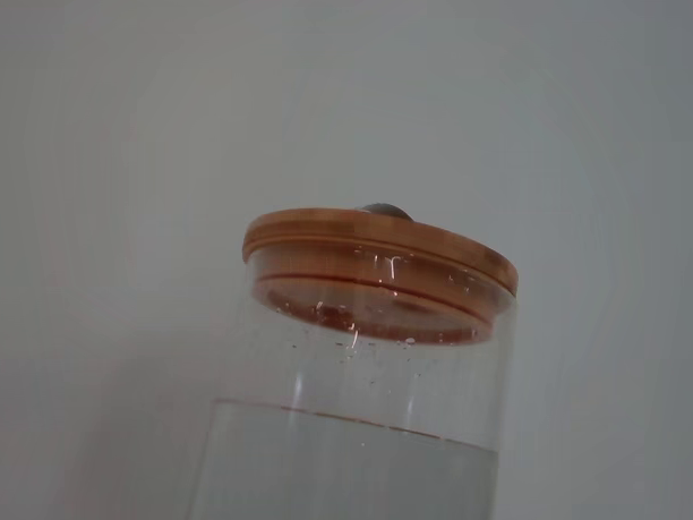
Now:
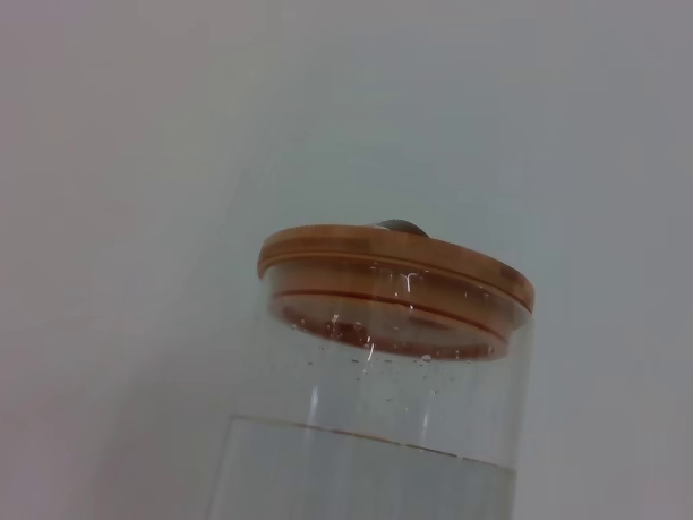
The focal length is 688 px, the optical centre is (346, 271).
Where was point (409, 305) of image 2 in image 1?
[393, 288]
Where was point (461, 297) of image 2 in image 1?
[445, 280]
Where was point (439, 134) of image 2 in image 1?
[425, 118]
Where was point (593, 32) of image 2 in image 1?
[578, 17]
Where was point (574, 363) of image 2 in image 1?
[556, 347]
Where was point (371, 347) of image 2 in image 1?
[356, 331]
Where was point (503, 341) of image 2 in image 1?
[487, 325]
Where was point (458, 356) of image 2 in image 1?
[441, 339]
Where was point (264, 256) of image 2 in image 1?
[249, 240]
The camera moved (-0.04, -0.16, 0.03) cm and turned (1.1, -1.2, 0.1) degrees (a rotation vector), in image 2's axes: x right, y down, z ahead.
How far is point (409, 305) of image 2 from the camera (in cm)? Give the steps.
In image 1: (393, 288)
Lens distortion: small
With the camera's turn undone = (393, 288) rotated by (-1.1, 1.2, -0.1) degrees = (408, 301)
Parallax in y = 301 − 305 = -4 px, too small to triangulate
Depth ≈ 32.9 cm
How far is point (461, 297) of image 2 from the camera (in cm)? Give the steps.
In image 1: (445, 280)
Lens distortion: small
With the camera's turn undone = (445, 280) rotated by (-1.1, 1.2, -0.1) degrees = (460, 293)
Parallax in y = 293 − 297 = -4 px, too small to triangulate
Depth ≈ 32.9 cm
